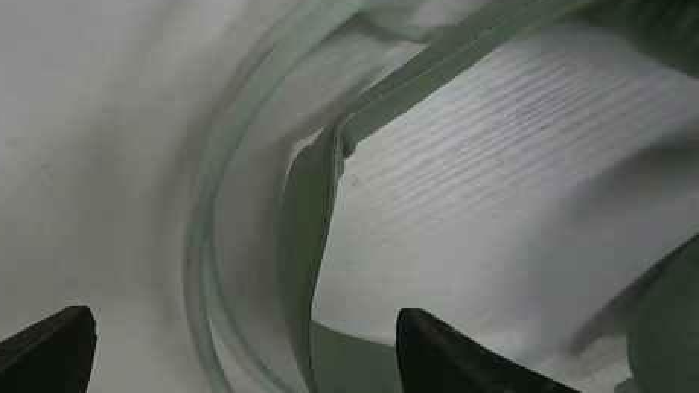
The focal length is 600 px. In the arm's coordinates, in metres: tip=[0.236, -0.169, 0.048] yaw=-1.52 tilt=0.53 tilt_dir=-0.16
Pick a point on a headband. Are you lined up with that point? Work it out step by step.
Headband: pixel (311, 264)
Spot straight below the gripper: (241, 257)
Gap right in the image ≈ 0.014 m
Gap up in the image ≈ 0.017 m
Image right, in the arm's axes = (cos(yaw), sin(yaw)) = (cos(-1.52), sin(-1.52)) = (0.051, -0.999)
Image up, in the arm's axes = (-sin(yaw), cos(yaw)) = (0.999, 0.051)
Move = gap right × image right + gap up × image up = 0.014 × (0.051, -0.999) + 0.017 × (0.999, 0.051) = (0.018, -0.013) m
Goal = tip + move = (0.236, -0.169) + (0.018, -0.013) = (0.254, -0.182) m
Length of the move = √(0.018² + (-0.013)²) = 0.022 m
Lined up (within 0.02 m)? 0.022 ≥ 0.02, so no
